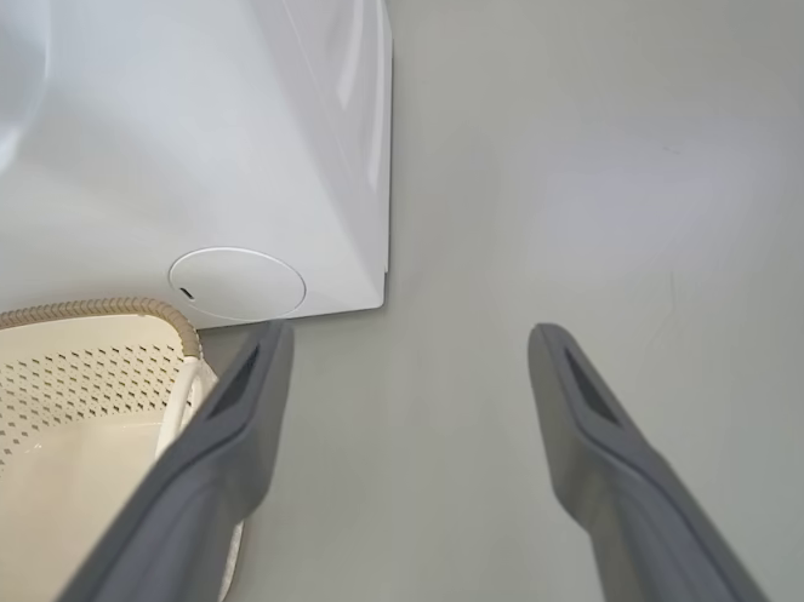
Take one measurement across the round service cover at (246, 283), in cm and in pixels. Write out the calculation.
True size ≈ 10.6 cm
Edges: (172, 290), (302, 279)
Size in the image = √((302 − 172)² + (290 − 279)²) = 130 px
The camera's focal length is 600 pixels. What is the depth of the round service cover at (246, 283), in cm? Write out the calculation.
Distance from the camera = focal length × true size / size in the image = 600 × 10.6 / 130 = 48.9 cm
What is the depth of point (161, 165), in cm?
37.0
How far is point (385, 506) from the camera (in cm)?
42.3
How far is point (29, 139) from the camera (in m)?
0.35
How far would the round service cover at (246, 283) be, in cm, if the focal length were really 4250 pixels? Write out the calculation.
Distance from the camera = focal length × true size / size in the image = 4250 × 10.6 / 130 = 346.5 cm
